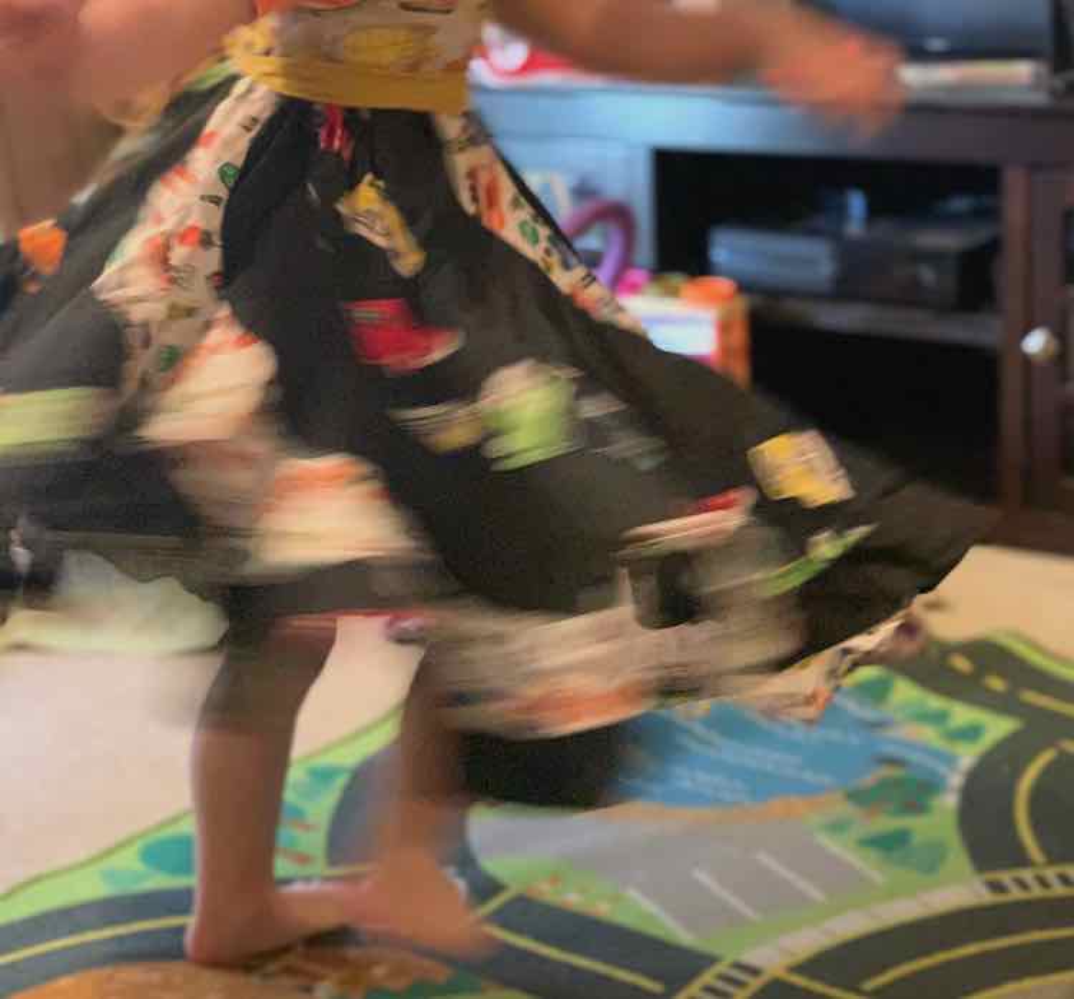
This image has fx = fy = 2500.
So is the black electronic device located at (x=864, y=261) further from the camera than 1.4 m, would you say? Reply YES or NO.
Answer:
YES.
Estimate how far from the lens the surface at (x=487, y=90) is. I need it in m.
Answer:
About 3.50 m.
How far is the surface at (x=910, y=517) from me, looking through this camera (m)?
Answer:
About 2.06 m.
